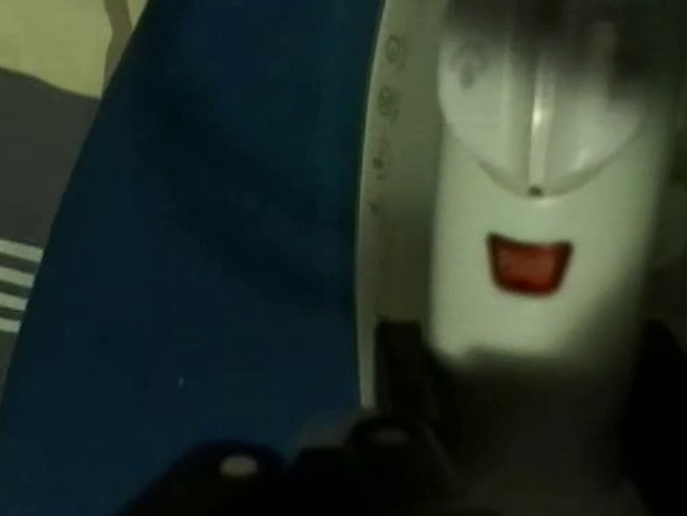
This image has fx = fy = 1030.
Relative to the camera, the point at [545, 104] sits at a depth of 4.8 in.
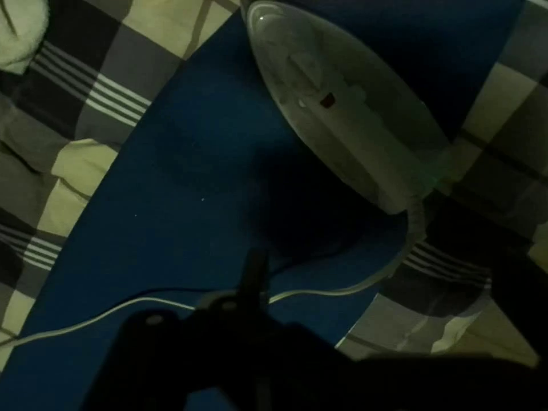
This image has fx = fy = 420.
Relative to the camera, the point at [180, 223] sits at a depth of 19.9 in.
